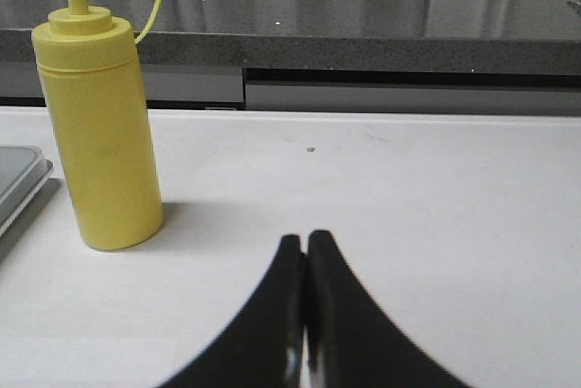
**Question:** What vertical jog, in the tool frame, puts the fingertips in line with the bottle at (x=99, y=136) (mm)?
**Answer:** Move the gripper 45 mm down.

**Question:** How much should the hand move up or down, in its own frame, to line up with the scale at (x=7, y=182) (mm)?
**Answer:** It's 100 mm down.

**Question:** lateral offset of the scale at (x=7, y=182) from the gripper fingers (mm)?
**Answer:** Looks like 237 mm to the left.

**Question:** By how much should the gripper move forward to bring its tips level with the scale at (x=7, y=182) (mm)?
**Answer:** Estimated 251 mm.

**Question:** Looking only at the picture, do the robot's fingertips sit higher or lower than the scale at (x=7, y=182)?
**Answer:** In the picture, the robot's fingertips appear lower than the scale at (x=7, y=182).

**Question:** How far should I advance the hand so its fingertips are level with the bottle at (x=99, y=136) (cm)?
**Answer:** 20.9 cm forward.

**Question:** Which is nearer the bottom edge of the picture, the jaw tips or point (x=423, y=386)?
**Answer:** Point (x=423, y=386) is nearer the bottom of the picture than the jaw tips.

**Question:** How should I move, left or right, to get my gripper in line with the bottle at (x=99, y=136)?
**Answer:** Left for the bottle at (x=99, y=136).

